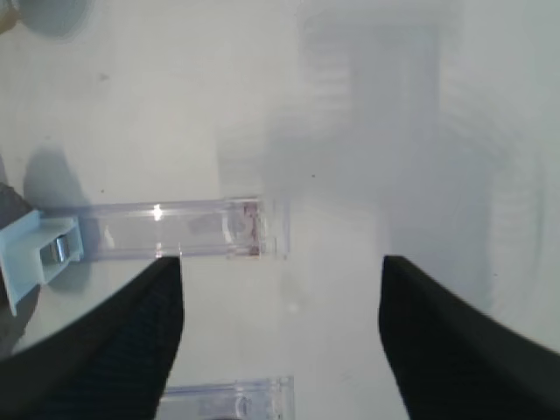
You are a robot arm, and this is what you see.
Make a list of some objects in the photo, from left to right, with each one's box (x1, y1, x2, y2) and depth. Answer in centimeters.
1. light blue plastic part: [0, 211, 83, 316], 20.7 cm
2. clear plastic tube: [44, 198, 289, 261], 25.3 cm

